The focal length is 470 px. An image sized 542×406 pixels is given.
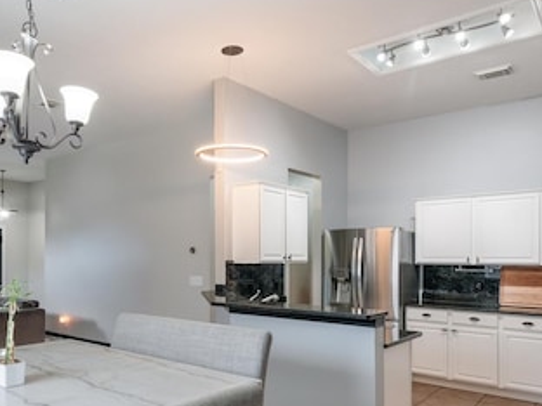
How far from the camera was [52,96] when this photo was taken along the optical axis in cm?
471

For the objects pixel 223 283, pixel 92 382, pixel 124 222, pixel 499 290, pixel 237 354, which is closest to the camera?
pixel 92 382

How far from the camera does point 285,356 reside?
289 cm

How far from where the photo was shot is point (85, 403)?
4.48ft

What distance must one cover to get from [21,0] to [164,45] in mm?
1055

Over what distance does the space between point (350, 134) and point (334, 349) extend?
412 centimetres

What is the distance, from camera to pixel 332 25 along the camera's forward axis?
3.52m

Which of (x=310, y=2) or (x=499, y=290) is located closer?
(x=310, y=2)

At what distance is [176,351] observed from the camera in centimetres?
205

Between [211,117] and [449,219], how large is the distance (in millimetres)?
2812

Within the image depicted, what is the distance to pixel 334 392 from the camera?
268 cm

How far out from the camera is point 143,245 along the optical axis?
593 cm

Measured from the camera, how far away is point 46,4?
2.96m

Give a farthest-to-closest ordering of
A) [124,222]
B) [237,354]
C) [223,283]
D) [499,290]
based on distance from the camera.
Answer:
1. [124,222]
2. [499,290]
3. [223,283]
4. [237,354]

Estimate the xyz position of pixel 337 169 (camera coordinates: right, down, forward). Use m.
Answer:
(0.77, -0.38, 6.15)

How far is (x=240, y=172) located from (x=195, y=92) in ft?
3.10

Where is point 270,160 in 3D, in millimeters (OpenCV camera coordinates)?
(-48, -404, 4889)

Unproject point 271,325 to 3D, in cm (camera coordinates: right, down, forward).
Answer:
(-1, 79, 295)

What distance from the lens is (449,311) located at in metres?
4.99

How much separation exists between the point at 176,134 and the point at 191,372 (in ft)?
14.3

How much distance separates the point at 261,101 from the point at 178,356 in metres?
3.28

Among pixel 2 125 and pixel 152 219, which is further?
pixel 152 219

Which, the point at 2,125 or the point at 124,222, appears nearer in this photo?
the point at 2,125
